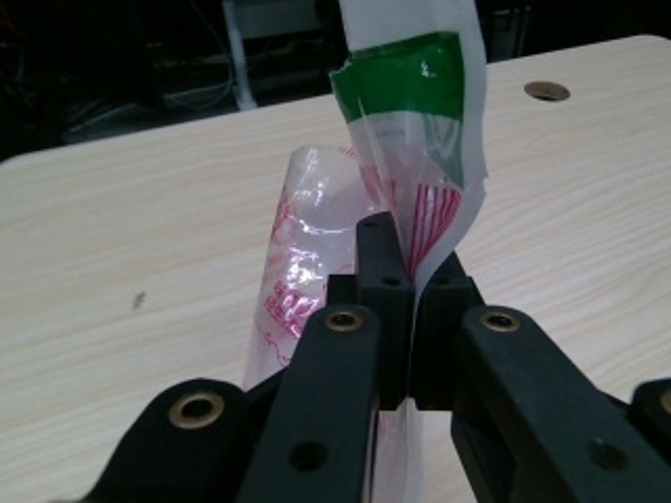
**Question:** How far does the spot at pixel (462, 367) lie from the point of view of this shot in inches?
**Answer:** 3.0

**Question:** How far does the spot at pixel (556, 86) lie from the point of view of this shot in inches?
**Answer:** 19.8

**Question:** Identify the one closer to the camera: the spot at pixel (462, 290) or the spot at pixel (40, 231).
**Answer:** spot at pixel (462, 290)

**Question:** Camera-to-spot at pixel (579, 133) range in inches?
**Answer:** 16.9

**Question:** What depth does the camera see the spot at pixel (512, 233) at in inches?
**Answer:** 13.2

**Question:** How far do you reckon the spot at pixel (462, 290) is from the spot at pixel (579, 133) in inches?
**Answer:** 16.9

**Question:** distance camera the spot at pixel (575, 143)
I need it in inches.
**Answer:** 16.5

